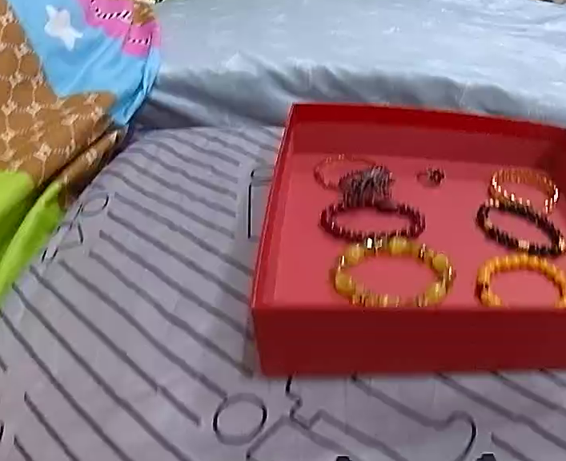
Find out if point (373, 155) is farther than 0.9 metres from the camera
No.
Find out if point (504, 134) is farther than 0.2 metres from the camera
Yes.
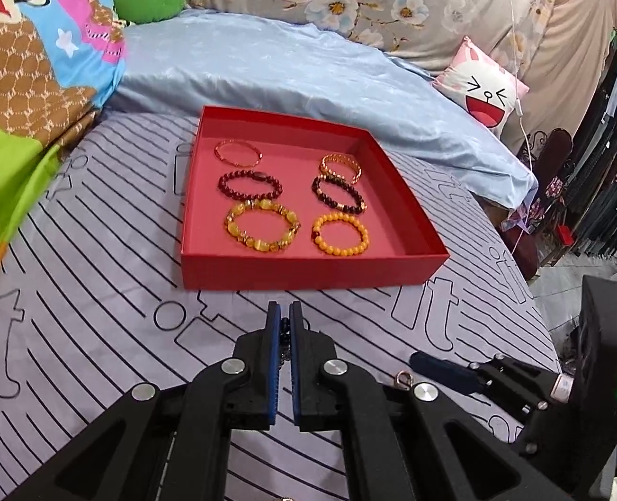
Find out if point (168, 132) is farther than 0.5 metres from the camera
No.
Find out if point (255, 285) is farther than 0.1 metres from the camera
Yes.
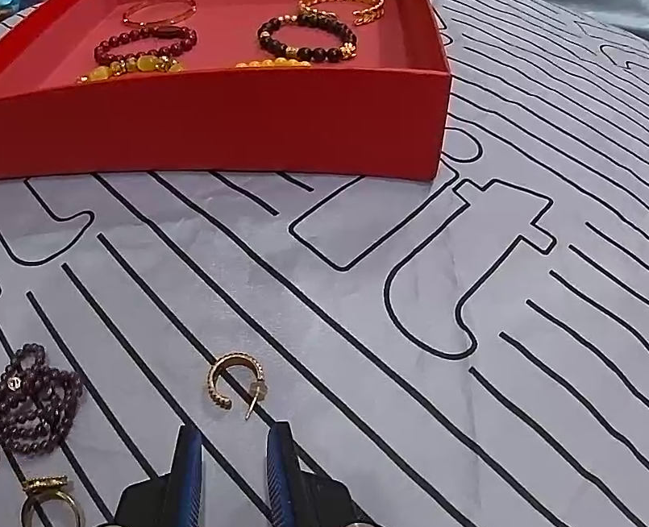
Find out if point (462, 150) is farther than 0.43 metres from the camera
No.
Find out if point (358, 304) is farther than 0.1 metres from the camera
Yes.
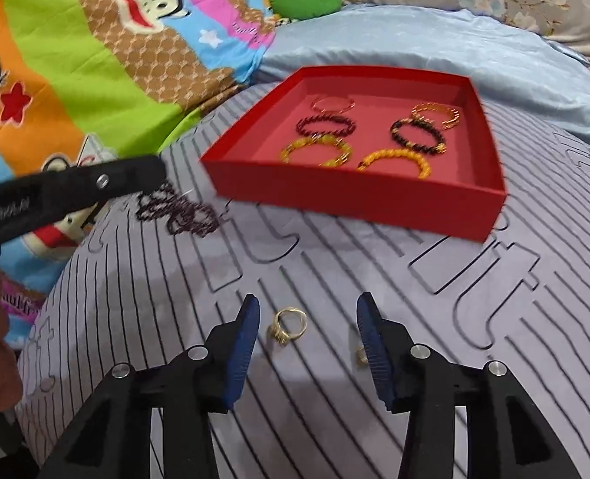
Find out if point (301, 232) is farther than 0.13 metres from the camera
Yes.
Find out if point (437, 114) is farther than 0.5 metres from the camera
No.
